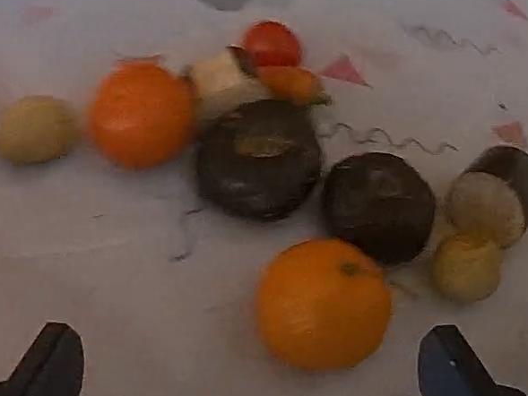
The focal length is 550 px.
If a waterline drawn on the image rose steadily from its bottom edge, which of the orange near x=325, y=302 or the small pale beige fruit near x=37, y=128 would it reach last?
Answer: The small pale beige fruit
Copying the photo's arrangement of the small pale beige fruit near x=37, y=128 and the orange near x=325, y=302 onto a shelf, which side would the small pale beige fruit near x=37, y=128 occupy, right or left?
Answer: Left
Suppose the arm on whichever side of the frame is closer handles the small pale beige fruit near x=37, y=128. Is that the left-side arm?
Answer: Yes
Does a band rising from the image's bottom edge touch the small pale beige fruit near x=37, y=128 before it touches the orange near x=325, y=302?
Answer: No
